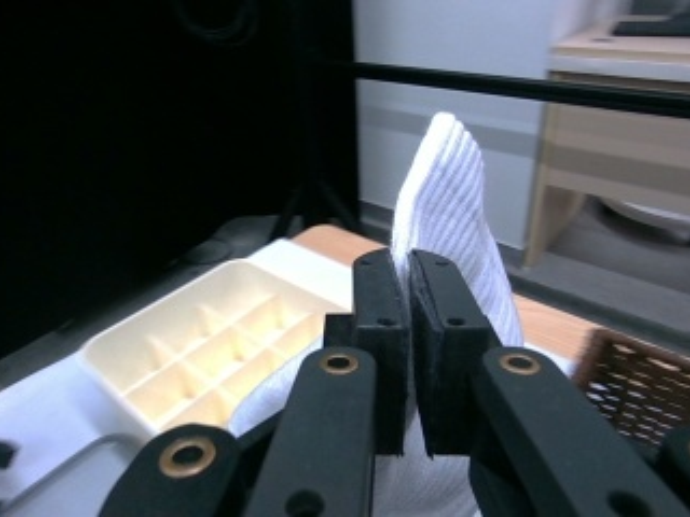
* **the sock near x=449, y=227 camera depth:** 13 centimetres.
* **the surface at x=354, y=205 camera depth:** 174 centimetres.
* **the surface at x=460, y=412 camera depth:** 8 centimetres.
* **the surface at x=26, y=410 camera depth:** 47 centimetres.
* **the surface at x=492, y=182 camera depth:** 157 centimetres.
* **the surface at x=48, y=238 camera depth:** 116 centimetres.
